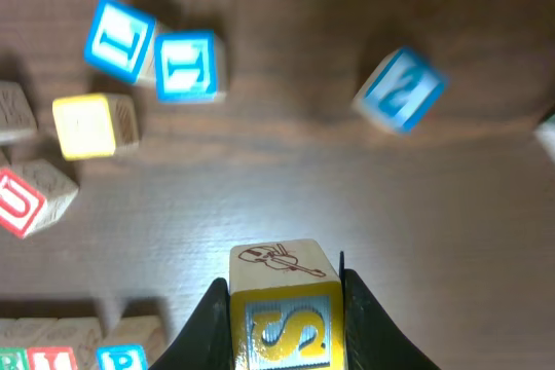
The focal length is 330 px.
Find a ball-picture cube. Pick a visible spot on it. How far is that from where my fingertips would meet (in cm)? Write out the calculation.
Where the fingertips would meet: at (275, 305), depth ~ 9.5 cm
Ball-picture cube: at (96, 116), depth ~ 17.2 cm
Forward = object depth - fingertip depth = 17.2 - 9.5 = 7.7 cm
Right of the fingertips ~ -9.3 cm
Down from the fingertips ~ -7.0 cm
Distance = sqrt(forward**2 + right**2 + down**2) = sqrt(7.7**2 + (-9.3)**2 + (-7.0)**2) = 14.0 cm
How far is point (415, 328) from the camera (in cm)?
22.5
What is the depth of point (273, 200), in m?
0.211
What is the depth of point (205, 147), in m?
0.206
